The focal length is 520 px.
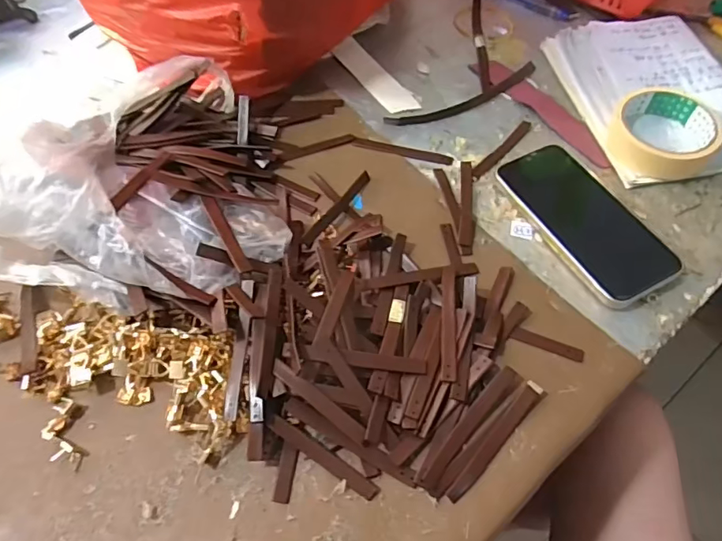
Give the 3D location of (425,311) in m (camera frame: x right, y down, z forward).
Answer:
(0.048, 0.030, 0.382)

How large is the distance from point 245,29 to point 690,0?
21.15 inches

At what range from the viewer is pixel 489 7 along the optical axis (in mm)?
618

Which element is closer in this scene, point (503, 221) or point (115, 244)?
point (115, 244)

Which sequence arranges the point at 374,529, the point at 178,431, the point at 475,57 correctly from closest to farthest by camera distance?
the point at 374,529, the point at 178,431, the point at 475,57

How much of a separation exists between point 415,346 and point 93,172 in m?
0.25

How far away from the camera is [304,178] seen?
1.535 ft

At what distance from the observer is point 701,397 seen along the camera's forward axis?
109.6 cm

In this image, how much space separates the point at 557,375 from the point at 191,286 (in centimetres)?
25.9

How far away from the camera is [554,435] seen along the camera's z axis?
1.097 ft

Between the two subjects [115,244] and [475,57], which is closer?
[115,244]

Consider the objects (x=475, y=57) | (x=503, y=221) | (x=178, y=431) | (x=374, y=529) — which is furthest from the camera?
(x=475, y=57)

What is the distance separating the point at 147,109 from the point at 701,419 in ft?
3.93

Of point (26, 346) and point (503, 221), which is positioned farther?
point (503, 221)

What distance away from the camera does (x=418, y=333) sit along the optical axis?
36.8 centimetres

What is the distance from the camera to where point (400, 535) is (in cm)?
30.6

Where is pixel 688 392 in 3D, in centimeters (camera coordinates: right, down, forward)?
(70.8, 26.4, 110.4)

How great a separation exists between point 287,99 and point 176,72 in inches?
4.40

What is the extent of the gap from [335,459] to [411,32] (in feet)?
1.56

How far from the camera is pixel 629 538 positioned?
17.82 inches

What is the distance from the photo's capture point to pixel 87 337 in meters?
0.37

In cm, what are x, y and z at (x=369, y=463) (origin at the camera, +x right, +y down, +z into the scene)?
(0.6, 12.3, 32.9)

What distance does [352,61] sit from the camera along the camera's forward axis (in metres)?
0.56
